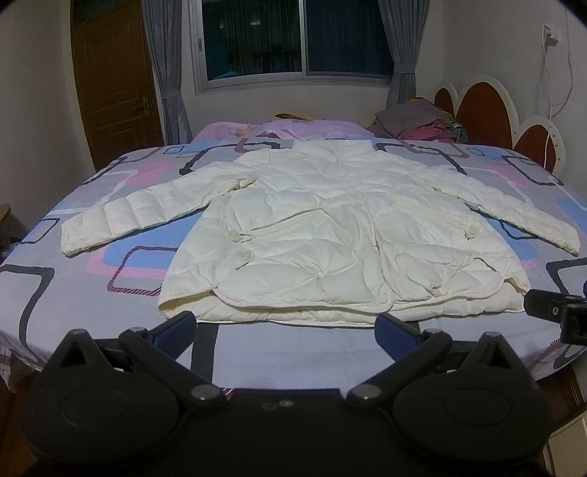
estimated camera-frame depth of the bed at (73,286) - 0.3 m
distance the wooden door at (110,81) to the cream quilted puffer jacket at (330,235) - 2.5 m
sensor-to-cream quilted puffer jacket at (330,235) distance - 0.4 m
